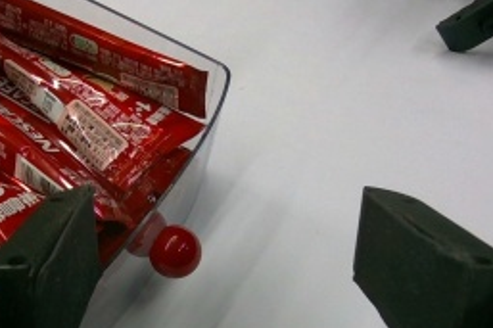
What does the small round red knob at (175,254) measure across?
1.5 centimeters.
Is the red sachet at (37,25) nearer to the camera than the small round red knob at (175,254), or the other way round?
The small round red knob.
The red sachet at (37,25) from the small round red knob at (175,254), distance?
10.9 centimeters.
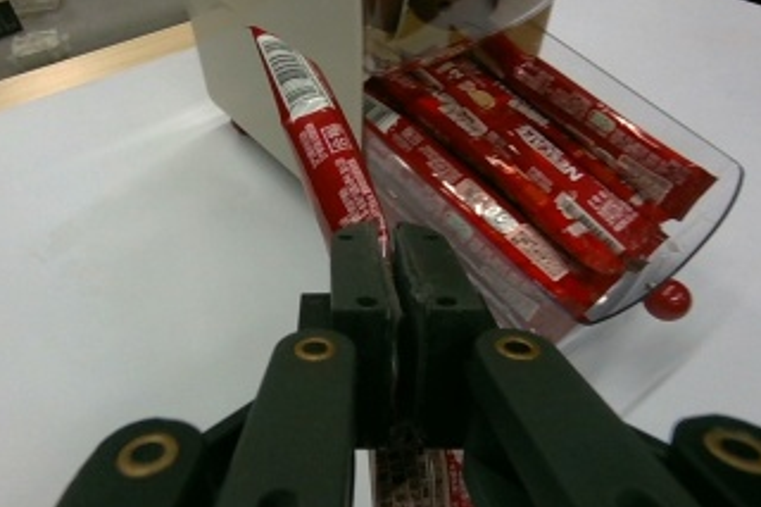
What does the red knob at (669,298) measure across?
1.6 centimeters.
